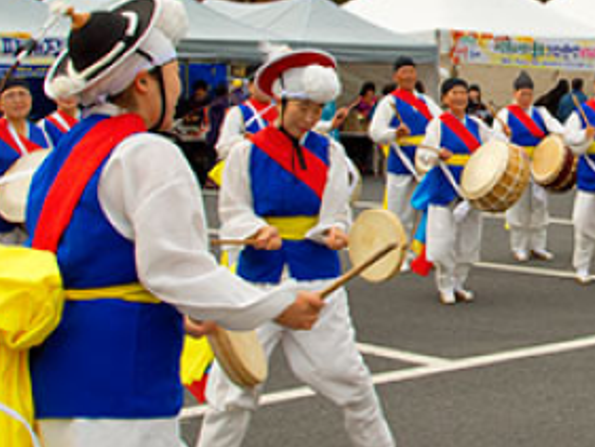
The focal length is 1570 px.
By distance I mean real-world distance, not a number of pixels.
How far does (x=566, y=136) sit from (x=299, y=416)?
5681 mm

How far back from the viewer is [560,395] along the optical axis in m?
7.84

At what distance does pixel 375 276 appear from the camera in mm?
5100

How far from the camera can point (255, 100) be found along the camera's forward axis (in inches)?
298

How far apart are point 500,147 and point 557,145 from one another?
4.64 ft

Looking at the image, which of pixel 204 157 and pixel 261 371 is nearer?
pixel 261 371

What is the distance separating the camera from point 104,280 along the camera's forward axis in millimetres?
3399

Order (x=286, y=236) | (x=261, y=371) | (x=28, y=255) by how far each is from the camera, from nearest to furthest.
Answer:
(x=28, y=255) < (x=261, y=371) < (x=286, y=236)

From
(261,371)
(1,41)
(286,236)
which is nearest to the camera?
(261,371)

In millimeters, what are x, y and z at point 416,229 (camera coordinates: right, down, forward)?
(1040, 54, 13793)

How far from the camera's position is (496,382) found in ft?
27.2

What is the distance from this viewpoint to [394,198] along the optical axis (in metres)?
13.7

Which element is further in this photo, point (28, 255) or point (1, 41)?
point (1, 41)

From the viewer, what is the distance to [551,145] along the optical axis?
12.1m

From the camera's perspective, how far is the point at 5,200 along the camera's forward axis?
7695 millimetres

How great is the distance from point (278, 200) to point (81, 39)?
2996 millimetres

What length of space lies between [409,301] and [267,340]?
540 centimetres

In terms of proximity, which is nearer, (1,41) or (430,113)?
(430,113)

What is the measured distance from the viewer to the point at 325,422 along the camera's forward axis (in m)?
7.36

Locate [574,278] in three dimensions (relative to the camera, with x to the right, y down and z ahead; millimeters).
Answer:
(2295, 456, 12893)

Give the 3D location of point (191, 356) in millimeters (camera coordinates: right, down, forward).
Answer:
(-394, 510, 6136)

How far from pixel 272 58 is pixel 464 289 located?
19.7ft

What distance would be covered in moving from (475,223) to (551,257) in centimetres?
278
